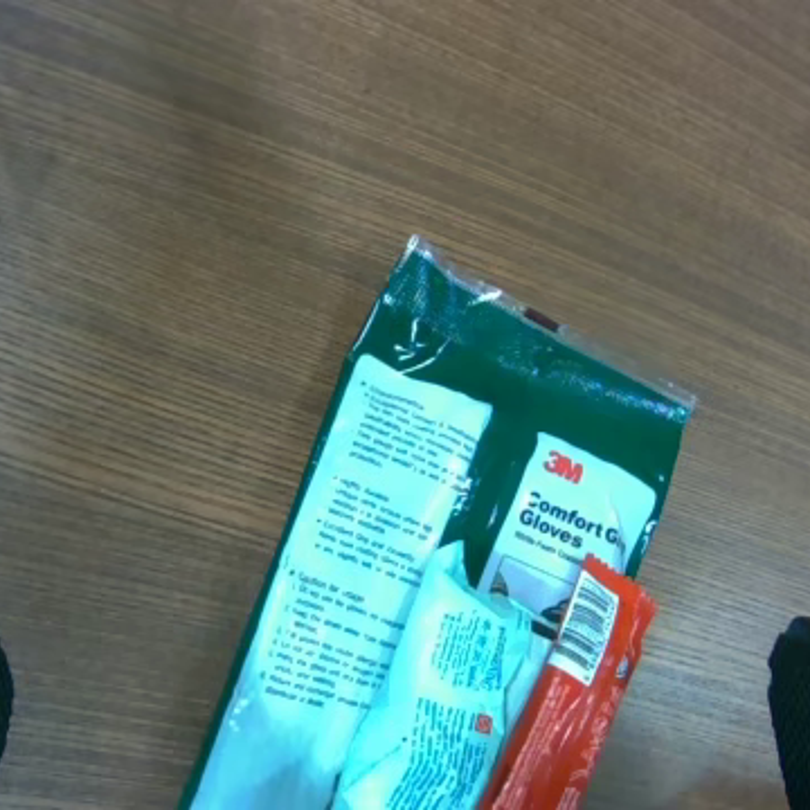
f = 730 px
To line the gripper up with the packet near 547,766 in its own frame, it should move 5 centimeters to the right and 13 centimeters down.
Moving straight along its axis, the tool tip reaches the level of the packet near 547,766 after 8 centimeters.
